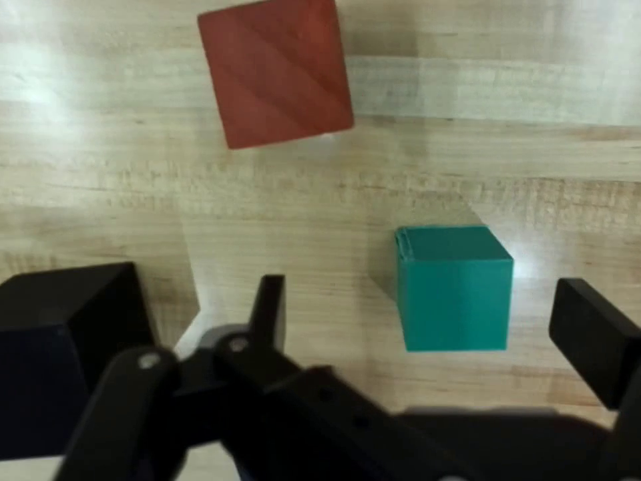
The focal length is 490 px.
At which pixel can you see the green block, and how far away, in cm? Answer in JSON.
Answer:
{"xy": [456, 303], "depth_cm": 19.6}

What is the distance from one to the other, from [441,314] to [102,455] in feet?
0.47

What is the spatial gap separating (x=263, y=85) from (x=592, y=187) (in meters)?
0.17

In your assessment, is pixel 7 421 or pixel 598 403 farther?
pixel 598 403

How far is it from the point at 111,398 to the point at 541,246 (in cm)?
21.5

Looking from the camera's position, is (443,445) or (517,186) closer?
(443,445)

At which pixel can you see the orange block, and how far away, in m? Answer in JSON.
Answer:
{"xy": [280, 74], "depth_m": 0.170}

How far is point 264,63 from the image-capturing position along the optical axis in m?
0.17

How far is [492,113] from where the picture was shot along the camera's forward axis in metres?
0.23

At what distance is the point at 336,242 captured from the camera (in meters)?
0.25

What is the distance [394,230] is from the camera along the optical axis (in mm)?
248

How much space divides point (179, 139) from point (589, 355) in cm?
19.4

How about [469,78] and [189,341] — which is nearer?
[469,78]

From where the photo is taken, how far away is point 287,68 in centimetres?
16.9

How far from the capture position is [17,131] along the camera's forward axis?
0.24 m

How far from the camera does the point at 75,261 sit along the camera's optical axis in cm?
26.4

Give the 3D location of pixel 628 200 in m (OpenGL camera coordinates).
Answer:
(0.149, 0.020, -0.234)

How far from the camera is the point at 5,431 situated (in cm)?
21.5

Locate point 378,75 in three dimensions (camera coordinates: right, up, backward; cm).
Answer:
(2.7, 7.5, -22.4)
